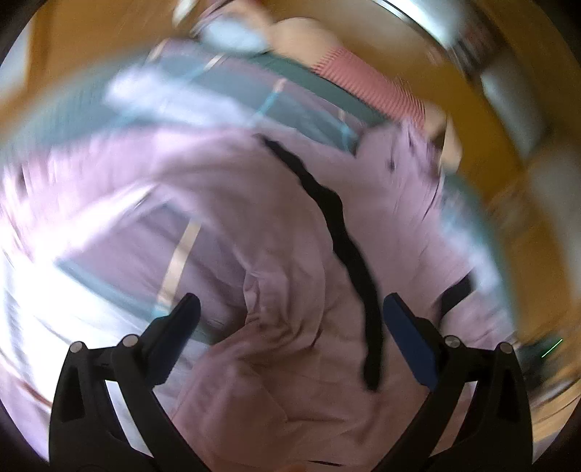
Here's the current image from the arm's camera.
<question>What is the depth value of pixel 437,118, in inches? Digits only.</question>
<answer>29.9</answer>
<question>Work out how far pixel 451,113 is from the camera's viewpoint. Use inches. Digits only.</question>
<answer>33.7</answer>
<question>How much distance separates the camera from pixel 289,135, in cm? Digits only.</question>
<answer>38.3</answer>
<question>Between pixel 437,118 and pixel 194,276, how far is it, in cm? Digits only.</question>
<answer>109.5</answer>
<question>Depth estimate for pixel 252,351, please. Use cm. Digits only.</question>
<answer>14.8</answer>
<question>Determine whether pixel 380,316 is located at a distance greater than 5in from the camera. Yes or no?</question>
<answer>Yes.</answer>
